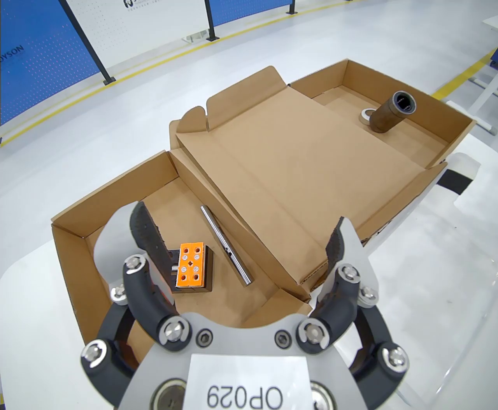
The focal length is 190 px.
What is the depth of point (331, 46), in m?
2.17
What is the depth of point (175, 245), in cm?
30.4
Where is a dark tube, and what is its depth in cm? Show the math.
Position in the image: (393, 110)
Opposite edges: (385, 101), (398, 123)
Size in the image = √((398 − 385)² + (123 − 101)²) = 26 px
Real size ≈ 5.0 cm
Depth = focal length × real size ÷ size in the image = 190 × 5.0 ÷ 26 = 36.5 cm
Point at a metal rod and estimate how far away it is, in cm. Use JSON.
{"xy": [227, 246], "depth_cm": 28.5}
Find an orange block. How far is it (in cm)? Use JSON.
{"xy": [190, 266], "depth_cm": 23.6}
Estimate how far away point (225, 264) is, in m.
0.28
